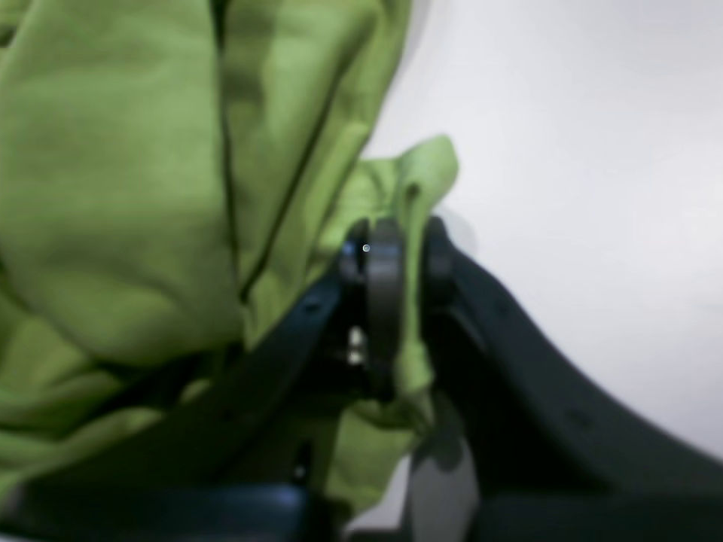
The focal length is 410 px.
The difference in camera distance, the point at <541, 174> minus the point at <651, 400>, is 0.8 inches.
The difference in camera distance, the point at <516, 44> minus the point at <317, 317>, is 1.6 inches.
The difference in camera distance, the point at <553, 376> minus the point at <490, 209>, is -2.1 inches.
